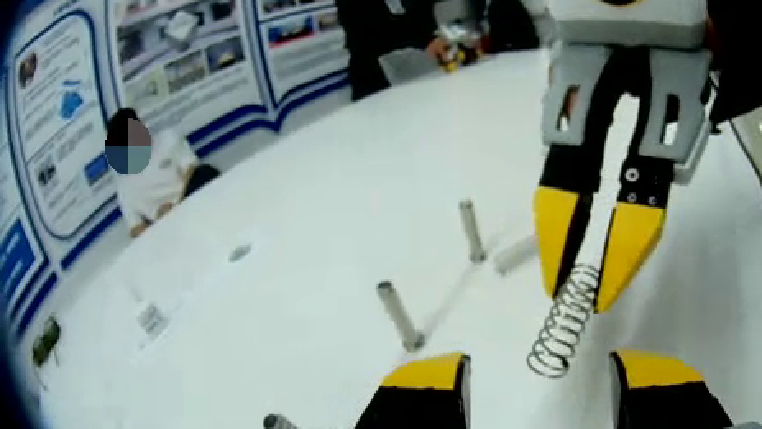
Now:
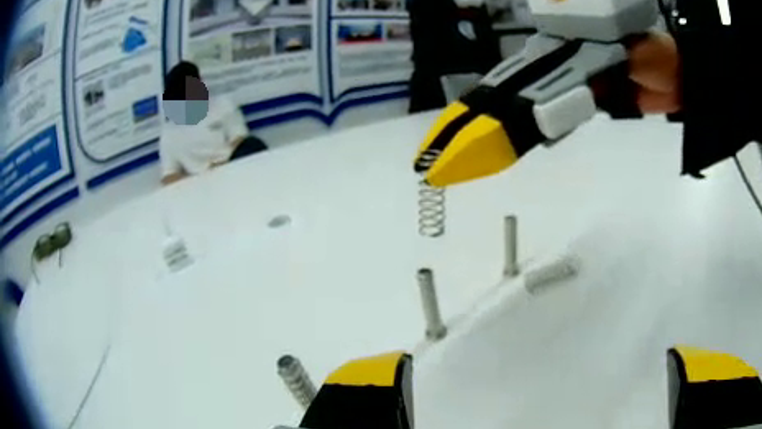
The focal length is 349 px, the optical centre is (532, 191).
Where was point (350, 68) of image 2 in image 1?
[287, 68]
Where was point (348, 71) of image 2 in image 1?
[286, 72]
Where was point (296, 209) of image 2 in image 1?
[254, 235]
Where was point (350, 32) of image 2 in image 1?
[281, 32]
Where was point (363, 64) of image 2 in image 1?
[300, 62]
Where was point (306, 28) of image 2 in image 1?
[236, 40]
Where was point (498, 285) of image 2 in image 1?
[468, 272]
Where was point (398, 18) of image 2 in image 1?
[326, 8]
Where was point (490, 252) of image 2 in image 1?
[451, 241]
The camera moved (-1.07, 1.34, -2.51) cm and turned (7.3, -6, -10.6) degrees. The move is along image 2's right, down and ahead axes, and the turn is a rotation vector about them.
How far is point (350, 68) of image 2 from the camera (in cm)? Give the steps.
In image 1: (287, 68)
Lens distortion: too large to triangulate
Estimated depth: about 201.2 cm
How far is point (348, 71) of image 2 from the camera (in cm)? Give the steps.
In image 1: (286, 72)
Lens distortion: too large to triangulate
Estimated depth: about 201.0 cm
